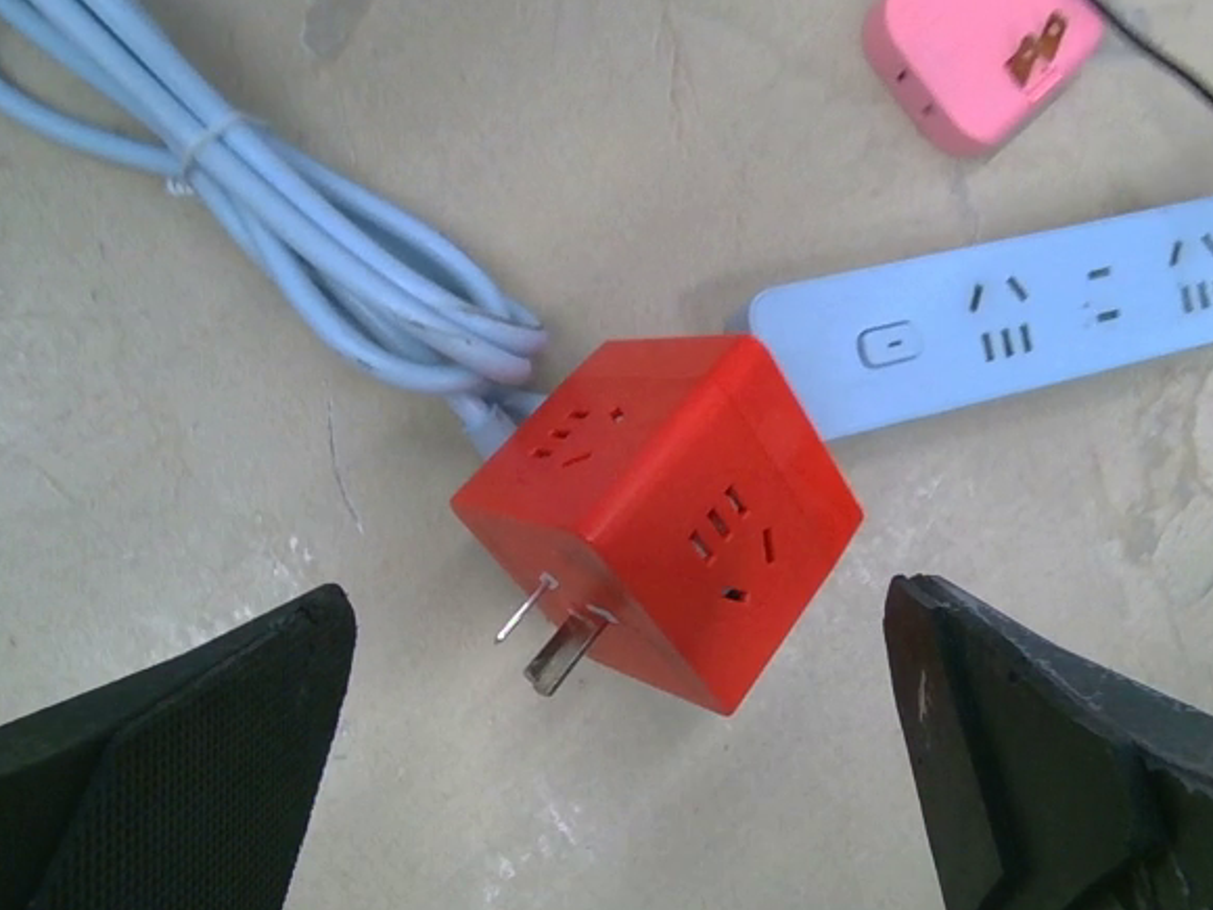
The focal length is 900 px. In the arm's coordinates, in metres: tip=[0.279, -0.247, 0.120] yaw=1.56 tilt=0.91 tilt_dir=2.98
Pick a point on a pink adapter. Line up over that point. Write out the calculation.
Pink adapter: at (983, 28)
Spot straight below the gripper: (614, 578)
Error right in the picture ~ 0.116 m
Error up in the picture ~ 0.154 m
Picture right, in the arm's axes = (cos(yaw), sin(yaw)) = (cos(1.56), sin(1.56)) = (0.011, 1.000)
Picture up, in the arm's axes = (-sin(yaw), cos(yaw)) = (-1.000, 0.011)
Move = error right * picture right + error up * picture up = 0.116 * (0.011, 1.000) + 0.154 * (-1.000, 0.011) = (-0.153, 0.118) m
New position = tip + move = (0.279, -0.247) + (-0.153, 0.118) = (0.126, -0.129) m
Length of the move = sqrt((-0.153)**2 + 0.118**2) = 0.193 m
Already lined up (within 0.02 m)? 0.193 >= 0.02, so no
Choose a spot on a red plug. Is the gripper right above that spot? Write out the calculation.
Red plug: at (657, 507)
Spot straight below the gripper: (614, 578)
Error right in the picture ~ 0.008 m
Error up in the picture ~ 0.013 m
Picture right, in the arm's axes = (cos(yaw), sin(yaw)) = (cos(1.56), sin(1.56)) = (0.011, 1.000)
Picture up, in the arm's axes = (-sin(yaw), cos(yaw)) = (-1.000, 0.011)
Move = error right * picture right + error up * picture up = 0.008 * (0.011, 1.000) + 0.013 * (-1.000, 0.011) = (-0.013, 0.008) m
New position = tip + move = (0.279, -0.247) + (-0.013, 0.008) = (0.266, -0.239) m
Length of the move = sqrt((-0.013)**2 + 0.008**2) = 0.015 m
Lined up (within 0.02 m)? 0.015 < 0.02, so yes
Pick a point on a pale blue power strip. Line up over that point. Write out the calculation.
Pale blue power strip: at (910, 339)
Spot straight below the gripper: (614, 578)
Error right in the picture ~ 0.087 m
Error up in the picture ~ 0.058 m
Picture right, in the arm's axes = (cos(yaw), sin(yaw)) = (cos(1.56), sin(1.56)) = (0.011, 1.000)
Picture up, in the arm's axes = (-sin(yaw), cos(yaw)) = (-1.000, 0.011)
Move = error right * picture right + error up * picture up = 0.087 * (0.011, 1.000) + 0.058 * (-1.000, 0.011) = (-0.057, 0.088) m
New position = tip + move = (0.279, -0.247) + (-0.057, 0.088) = (0.222, -0.159) m
Length of the move = sqrt((-0.057)**2 + 0.088**2) = 0.105 m
Already lined up (within 0.02 m)? 0.105 >= 0.02, so no
